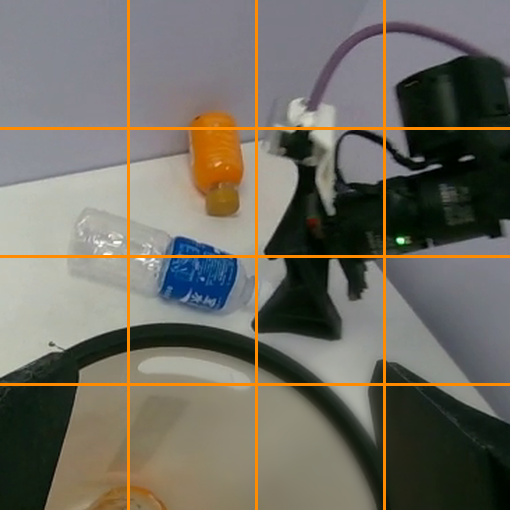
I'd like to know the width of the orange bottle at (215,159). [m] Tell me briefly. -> I'd put it at 0.06 meters.
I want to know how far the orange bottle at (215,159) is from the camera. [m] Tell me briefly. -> Its depth is about 0.64 meters.
